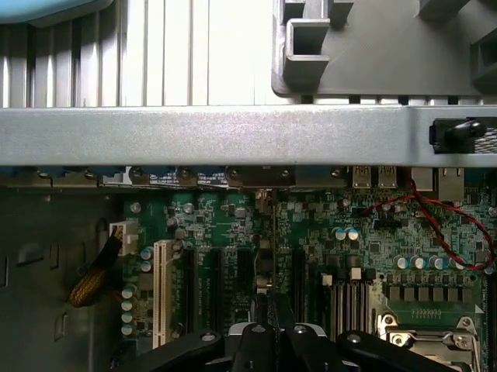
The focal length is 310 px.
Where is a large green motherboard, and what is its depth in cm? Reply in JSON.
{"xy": [351, 269], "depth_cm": 21.3}
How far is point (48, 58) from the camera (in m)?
0.260
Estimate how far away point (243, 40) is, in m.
0.257
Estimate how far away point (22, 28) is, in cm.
25.8
